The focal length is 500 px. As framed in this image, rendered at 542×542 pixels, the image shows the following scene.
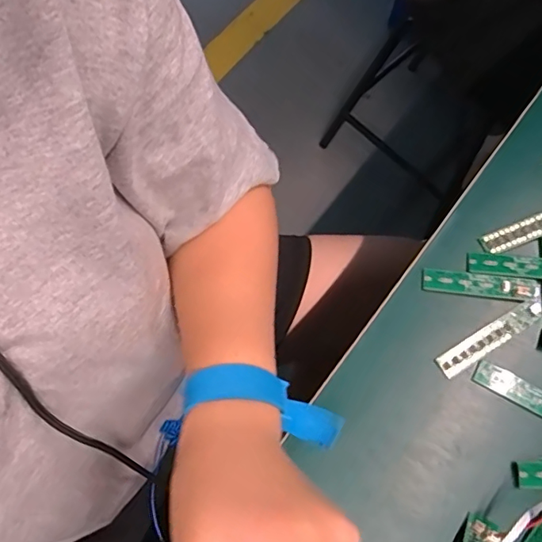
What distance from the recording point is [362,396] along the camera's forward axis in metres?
0.36

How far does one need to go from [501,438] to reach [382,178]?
34.65 inches

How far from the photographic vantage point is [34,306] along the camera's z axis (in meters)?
0.23

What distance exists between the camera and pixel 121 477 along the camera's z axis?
0.38 m

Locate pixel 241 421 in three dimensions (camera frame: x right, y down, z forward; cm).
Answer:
(-1.3, 6.6, 22.1)

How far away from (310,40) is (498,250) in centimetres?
117.8

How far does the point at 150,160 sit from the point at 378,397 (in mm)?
226

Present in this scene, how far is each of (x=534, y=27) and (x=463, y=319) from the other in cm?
55.9

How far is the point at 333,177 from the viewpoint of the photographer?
127.5 centimetres

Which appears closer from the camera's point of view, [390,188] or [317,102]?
[390,188]

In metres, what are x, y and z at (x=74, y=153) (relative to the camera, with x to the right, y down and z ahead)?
(-0.078, -0.047, 0.200)

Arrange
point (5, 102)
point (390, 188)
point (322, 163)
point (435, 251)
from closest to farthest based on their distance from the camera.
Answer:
1. point (5, 102)
2. point (435, 251)
3. point (390, 188)
4. point (322, 163)

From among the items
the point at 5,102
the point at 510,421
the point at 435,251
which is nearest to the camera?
the point at 5,102

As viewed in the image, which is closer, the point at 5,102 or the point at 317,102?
the point at 5,102

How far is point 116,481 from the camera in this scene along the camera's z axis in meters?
0.38

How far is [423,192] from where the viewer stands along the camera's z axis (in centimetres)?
110.5

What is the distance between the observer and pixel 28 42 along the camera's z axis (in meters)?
0.18

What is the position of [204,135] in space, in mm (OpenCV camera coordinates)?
(-36, -73, 274)

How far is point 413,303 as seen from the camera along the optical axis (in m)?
0.39

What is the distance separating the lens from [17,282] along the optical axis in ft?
0.74

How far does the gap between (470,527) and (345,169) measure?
3.247ft

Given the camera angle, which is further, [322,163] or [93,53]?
[322,163]

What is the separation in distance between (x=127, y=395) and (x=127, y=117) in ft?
0.62
